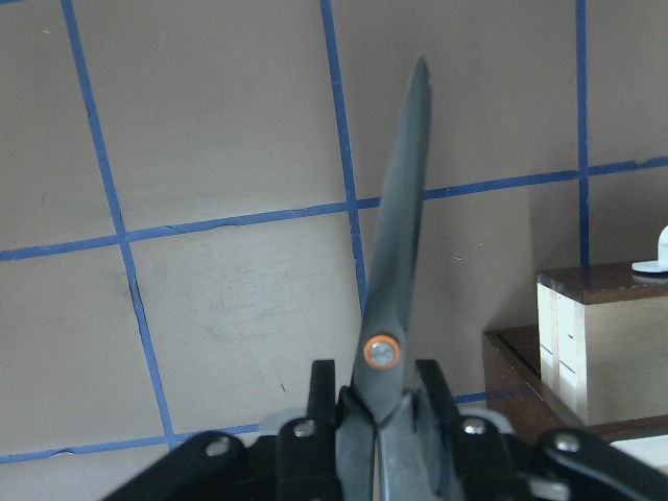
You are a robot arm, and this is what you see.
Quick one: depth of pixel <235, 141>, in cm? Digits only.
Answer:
48.2
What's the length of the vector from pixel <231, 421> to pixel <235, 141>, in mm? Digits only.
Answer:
311
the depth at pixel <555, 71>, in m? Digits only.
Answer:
0.476
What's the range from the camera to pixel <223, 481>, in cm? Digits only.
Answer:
10.1
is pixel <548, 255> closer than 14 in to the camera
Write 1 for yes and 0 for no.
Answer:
0
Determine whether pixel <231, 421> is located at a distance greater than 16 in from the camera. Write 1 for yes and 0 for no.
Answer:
1
